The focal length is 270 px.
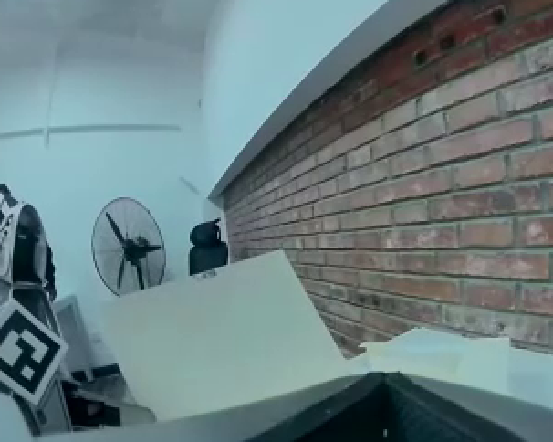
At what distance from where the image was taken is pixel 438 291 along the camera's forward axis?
49.9cm

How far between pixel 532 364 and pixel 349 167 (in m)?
0.679

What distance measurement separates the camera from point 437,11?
44.5cm

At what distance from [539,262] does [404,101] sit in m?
0.462

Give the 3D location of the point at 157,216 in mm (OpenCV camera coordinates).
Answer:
(-1043, -45, 2532)

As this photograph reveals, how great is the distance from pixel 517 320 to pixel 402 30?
2.140 feet

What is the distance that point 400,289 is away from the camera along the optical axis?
0.614 metres

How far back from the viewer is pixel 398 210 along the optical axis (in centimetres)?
60.6

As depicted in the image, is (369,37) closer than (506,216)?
No

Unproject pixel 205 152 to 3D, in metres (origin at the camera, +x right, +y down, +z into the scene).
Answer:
(-0.627, -0.582, 2.490)

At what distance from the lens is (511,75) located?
12.49 inches

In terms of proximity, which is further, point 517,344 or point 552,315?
point 517,344

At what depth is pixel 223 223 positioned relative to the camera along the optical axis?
261.0cm

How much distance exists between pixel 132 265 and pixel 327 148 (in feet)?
6.303

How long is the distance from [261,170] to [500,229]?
4.292 feet

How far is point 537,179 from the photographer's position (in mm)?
293

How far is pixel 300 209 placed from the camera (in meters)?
1.123

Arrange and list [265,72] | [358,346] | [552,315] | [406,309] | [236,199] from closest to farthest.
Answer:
1. [552,315]
2. [406,309]
3. [358,346]
4. [265,72]
5. [236,199]

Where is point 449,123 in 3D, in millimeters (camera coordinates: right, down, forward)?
(325, -204, 451)

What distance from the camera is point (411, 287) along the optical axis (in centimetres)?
57.9

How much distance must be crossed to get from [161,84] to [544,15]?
298.4 cm

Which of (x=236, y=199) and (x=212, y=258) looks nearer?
(x=212, y=258)

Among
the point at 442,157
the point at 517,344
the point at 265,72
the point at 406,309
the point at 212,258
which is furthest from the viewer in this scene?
the point at 212,258
